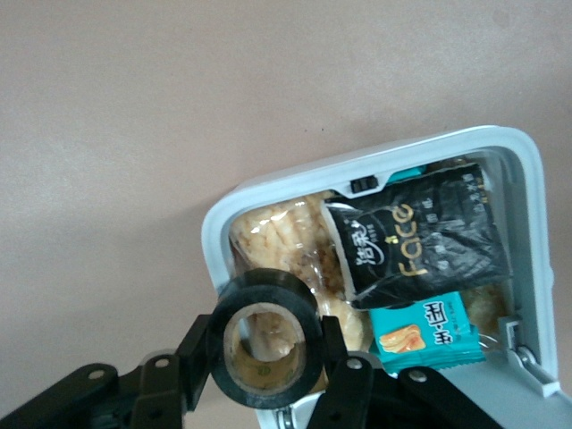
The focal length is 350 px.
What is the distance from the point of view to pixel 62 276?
0.265 metres

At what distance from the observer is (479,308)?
17.9 centimetres

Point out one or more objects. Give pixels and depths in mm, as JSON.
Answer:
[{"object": "tape roll", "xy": [265, 338], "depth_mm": 162}]

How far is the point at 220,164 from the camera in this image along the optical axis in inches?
10.12

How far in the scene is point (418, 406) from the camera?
9.8cm

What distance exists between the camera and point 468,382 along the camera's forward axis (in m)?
0.178

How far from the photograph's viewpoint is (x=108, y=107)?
0.245 meters

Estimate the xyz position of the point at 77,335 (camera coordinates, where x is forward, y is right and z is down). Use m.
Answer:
(0.275, -0.169, 0.094)

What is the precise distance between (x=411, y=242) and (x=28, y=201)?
10.54 inches

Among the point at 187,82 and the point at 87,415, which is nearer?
the point at 87,415

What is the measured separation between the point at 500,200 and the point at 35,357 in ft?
1.129

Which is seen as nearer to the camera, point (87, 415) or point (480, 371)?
point (87, 415)

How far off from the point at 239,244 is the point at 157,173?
0.126 meters

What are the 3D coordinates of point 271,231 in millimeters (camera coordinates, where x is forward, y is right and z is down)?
(167, -8, 6)

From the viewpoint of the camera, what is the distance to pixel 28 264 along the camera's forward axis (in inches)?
10.32

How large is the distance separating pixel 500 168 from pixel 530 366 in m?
0.101

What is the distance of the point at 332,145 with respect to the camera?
0.260 metres

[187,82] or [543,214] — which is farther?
[187,82]
